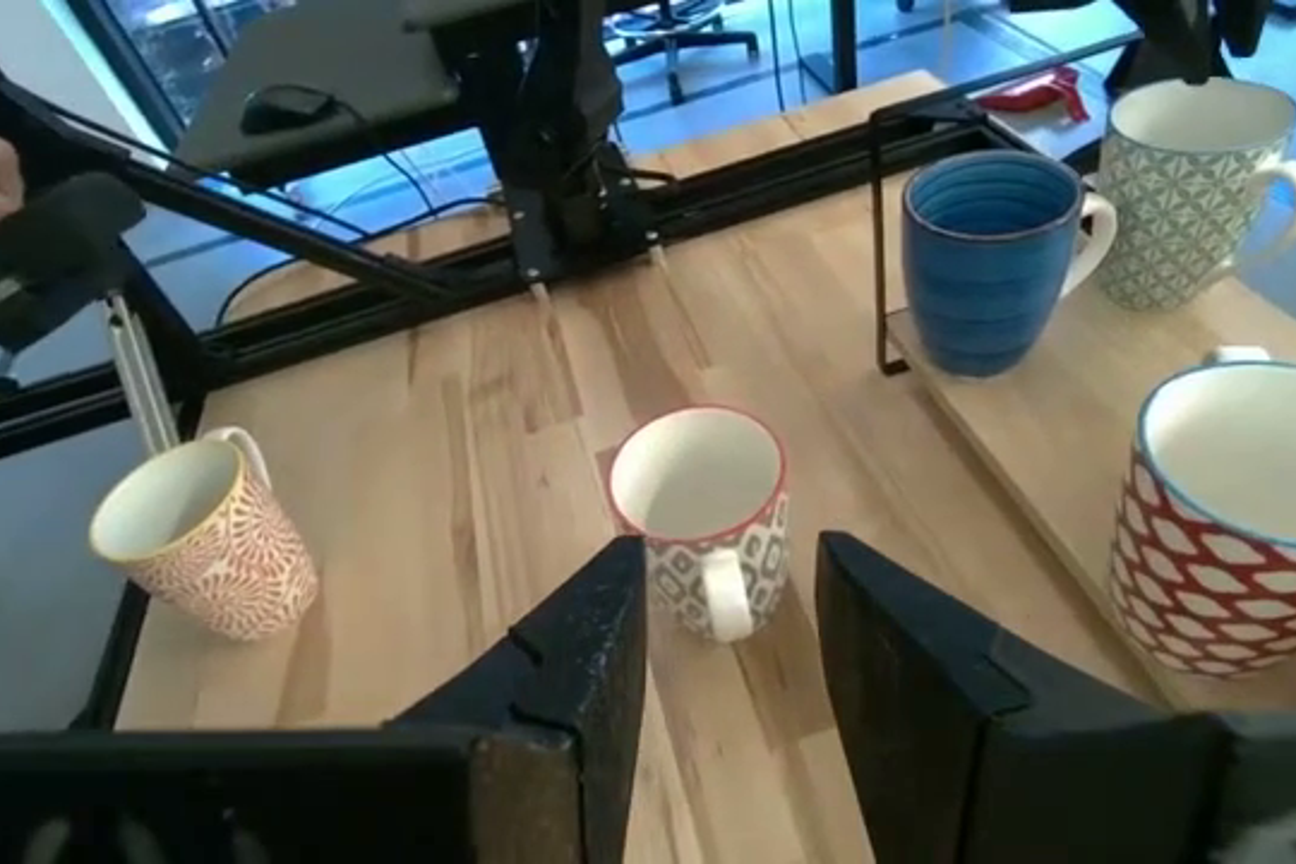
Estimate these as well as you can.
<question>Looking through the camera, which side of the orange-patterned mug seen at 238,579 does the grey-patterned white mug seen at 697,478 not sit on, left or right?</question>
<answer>left</answer>
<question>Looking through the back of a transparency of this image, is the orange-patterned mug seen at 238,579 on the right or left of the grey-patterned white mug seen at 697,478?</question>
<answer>right</answer>
